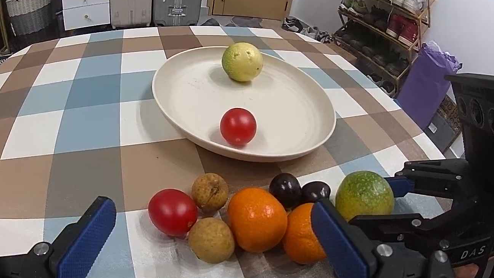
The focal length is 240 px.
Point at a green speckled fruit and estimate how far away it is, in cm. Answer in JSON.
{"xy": [364, 194], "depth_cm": 13.2}
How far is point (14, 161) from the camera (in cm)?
17.6
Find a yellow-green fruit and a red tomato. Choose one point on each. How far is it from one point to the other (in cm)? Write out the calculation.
Yellow-green fruit: at (209, 237), depth ≈ 13.4 cm
Red tomato: at (173, 212), depth ≈ 14.6 cm
Gap in the image plane ≈ 2.6 cm
Depth gap = 14.6 - 13.4 = 1.2 cm
Distance = √(gap in the image plane² + depth gap²) = √(2.6² + 1.2²) = 2.9 cm
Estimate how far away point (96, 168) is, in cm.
19.1
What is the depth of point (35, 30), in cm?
146.3
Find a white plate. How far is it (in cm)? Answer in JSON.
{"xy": [294, 114], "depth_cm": 27.9}
